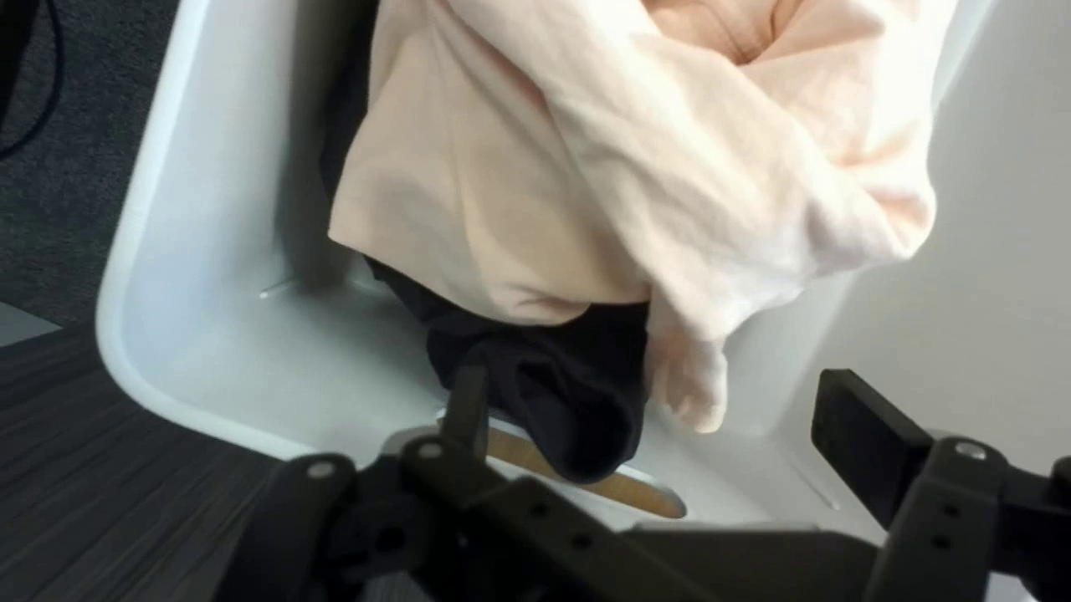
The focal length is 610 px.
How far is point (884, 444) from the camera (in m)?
0.129
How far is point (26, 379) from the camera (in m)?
0.480
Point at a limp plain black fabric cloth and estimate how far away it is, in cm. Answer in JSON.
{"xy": [549, 376], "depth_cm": 22.4}
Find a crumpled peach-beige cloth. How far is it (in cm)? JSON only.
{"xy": [619, 184], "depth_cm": 14.8}
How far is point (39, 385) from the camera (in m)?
0.481
